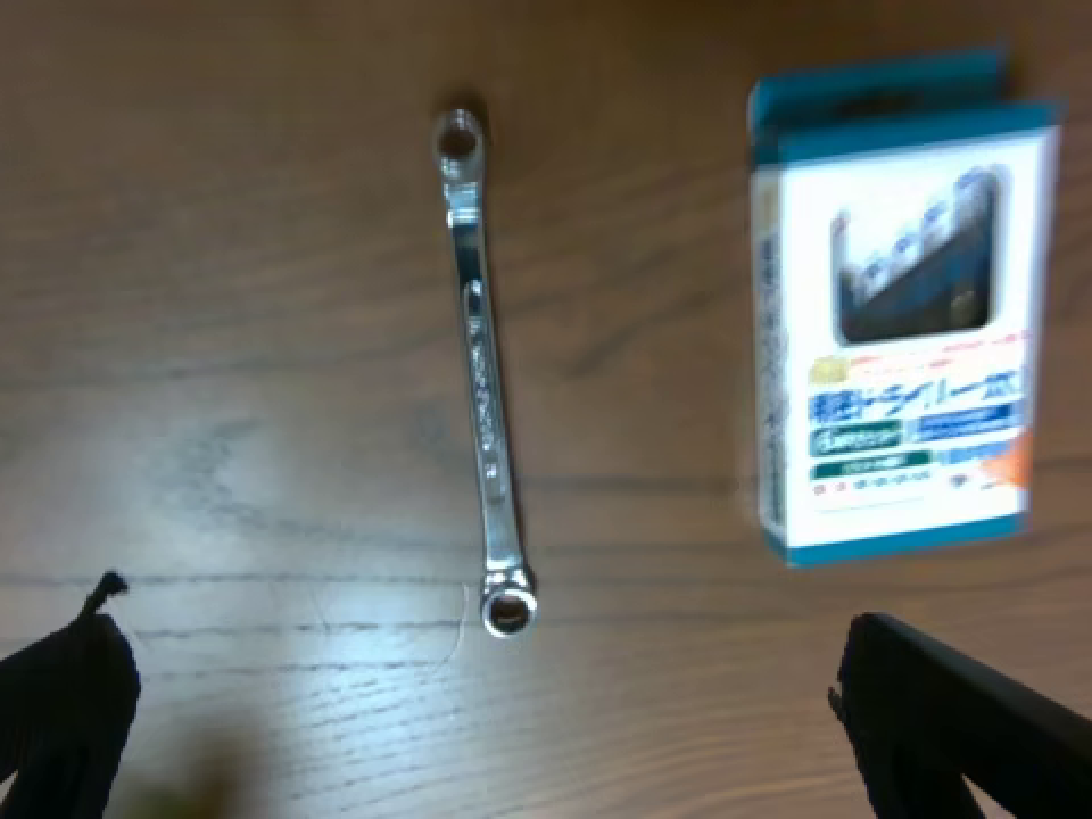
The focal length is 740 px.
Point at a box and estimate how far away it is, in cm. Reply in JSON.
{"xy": [904, 162], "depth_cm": 20.3}
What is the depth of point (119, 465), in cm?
23.5
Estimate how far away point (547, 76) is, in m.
0.212
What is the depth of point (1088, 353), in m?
0.243
